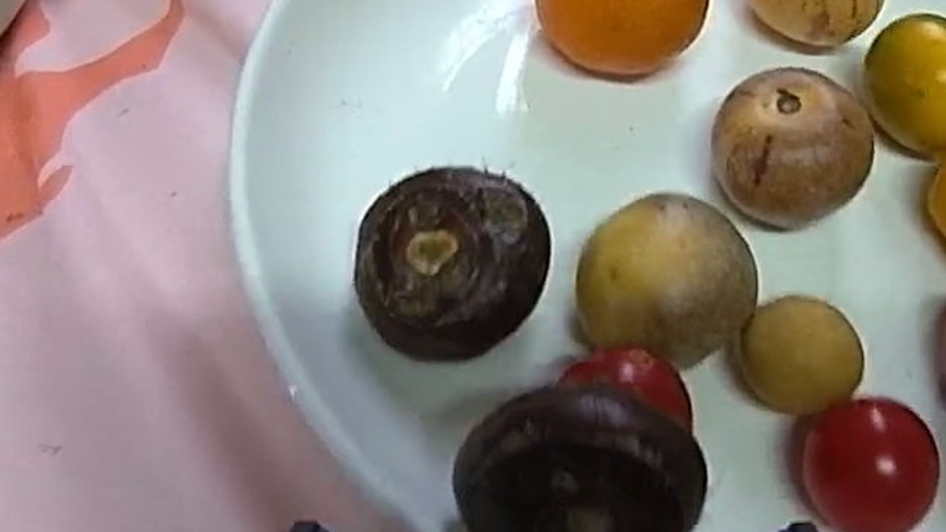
Work out whether the big yellow fruit @ <930, 79> or the dark purple fruit @ <457, 242> is the more distant one. That would be the big yellow fruit.
Tell me the distance from the viewpoint to the white plate. (Unit: centimetres) I'd say 22.7 cm.
How wide does the hand have to open to take the dark purple fruit @ <457, 242>? (Unit: centimetres) My estimate is 4.2 cm.
